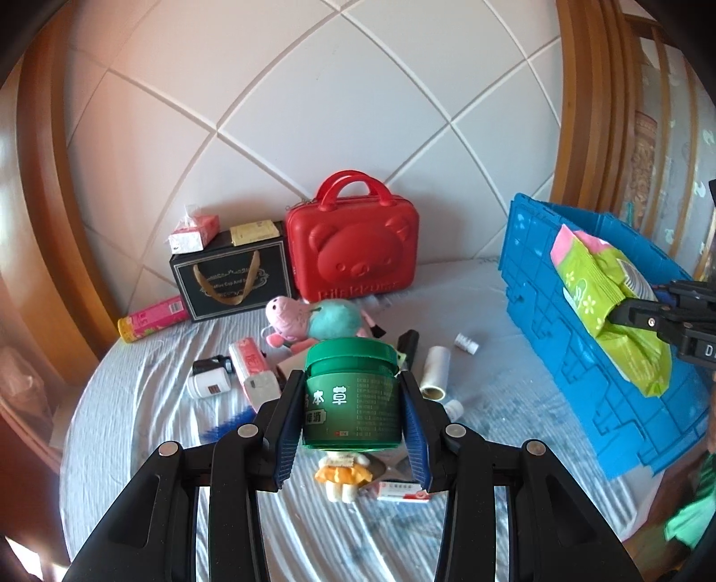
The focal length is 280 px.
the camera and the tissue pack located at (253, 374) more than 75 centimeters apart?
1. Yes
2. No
2
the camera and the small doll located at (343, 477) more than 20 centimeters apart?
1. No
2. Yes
2
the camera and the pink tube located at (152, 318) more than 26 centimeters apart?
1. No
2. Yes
2
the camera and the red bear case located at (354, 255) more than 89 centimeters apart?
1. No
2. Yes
1
